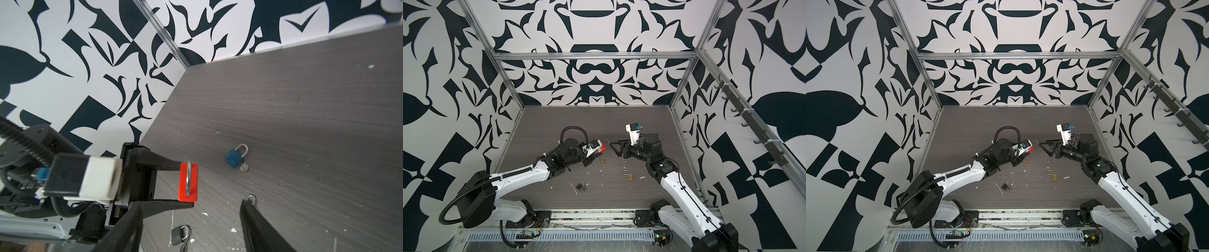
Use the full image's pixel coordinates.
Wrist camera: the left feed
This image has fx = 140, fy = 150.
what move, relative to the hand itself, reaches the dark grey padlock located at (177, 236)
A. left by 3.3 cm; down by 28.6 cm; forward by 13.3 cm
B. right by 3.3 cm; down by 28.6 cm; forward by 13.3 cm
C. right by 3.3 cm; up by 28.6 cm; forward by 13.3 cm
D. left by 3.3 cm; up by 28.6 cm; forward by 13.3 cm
A.
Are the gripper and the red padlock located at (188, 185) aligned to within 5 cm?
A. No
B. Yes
B.
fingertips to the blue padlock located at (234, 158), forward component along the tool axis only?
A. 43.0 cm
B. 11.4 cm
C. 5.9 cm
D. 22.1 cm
D.
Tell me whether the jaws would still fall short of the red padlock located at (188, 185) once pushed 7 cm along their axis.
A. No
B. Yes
A.
